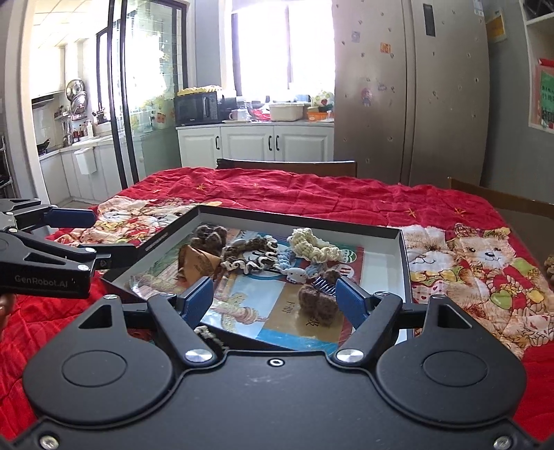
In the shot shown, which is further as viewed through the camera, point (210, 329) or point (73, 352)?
point (210, 329)

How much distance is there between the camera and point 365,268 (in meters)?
0.303

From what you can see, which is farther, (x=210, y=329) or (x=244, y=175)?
(x=244, y=175)

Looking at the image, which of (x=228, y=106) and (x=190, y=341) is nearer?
(x=190, y=341)

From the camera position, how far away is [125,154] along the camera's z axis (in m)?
1.728

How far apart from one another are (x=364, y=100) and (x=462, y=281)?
1189 mm

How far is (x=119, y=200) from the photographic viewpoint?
54.8cm

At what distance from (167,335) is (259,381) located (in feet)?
0.099

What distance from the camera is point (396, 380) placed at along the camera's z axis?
4.2 cm

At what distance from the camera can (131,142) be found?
1.706 meters

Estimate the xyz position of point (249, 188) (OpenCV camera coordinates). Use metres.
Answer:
(-0.055, -0.065, 0.563)

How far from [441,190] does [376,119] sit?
0.842 metres

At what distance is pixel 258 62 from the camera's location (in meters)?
2.041

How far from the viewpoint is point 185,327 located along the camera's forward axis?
2.64 inches

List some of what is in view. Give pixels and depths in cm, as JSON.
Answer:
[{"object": "brown fuzzy clip", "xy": [320, 298], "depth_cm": 22.4}]

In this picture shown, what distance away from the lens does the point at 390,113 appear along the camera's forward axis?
1.179 m

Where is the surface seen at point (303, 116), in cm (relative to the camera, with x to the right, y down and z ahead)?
(21.5, -76.1, 181.9)

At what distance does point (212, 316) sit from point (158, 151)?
7.032ft
